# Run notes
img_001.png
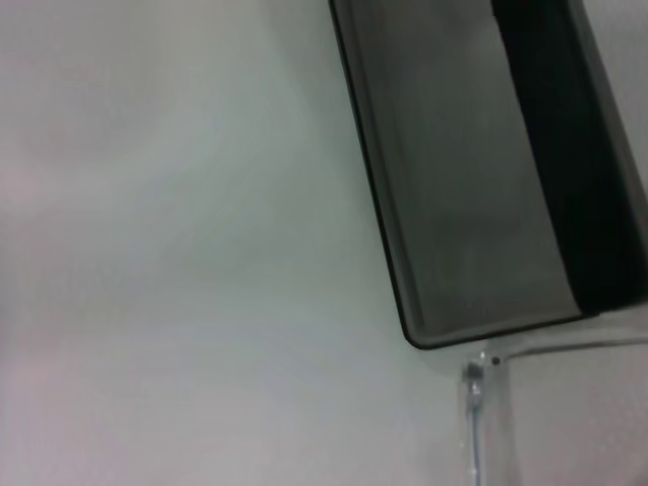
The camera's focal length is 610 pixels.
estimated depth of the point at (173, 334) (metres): 0.239
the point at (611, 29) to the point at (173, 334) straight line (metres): 0.209
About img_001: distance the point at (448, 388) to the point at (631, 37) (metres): 0.154
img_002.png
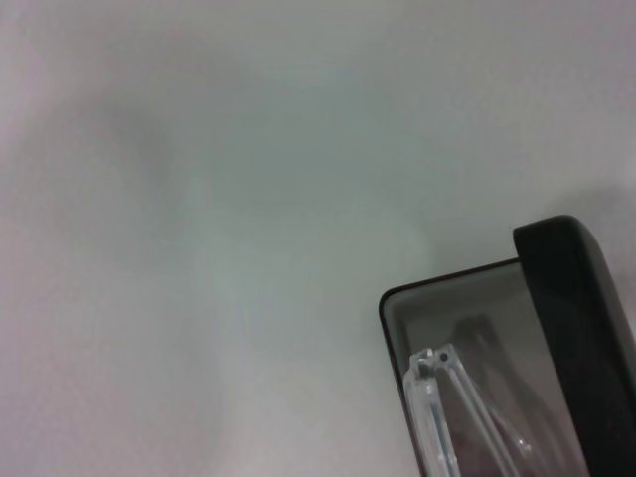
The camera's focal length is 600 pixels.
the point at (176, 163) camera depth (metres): 0.274
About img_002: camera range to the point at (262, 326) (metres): 0.255
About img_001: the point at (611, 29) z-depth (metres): 0.243
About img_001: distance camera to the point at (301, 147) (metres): 0.247
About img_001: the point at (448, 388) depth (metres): 0.227
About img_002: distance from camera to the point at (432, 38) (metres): 0.277
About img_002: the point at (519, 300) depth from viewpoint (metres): 0.245
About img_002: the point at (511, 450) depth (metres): 0.237
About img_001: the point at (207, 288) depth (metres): 0.241
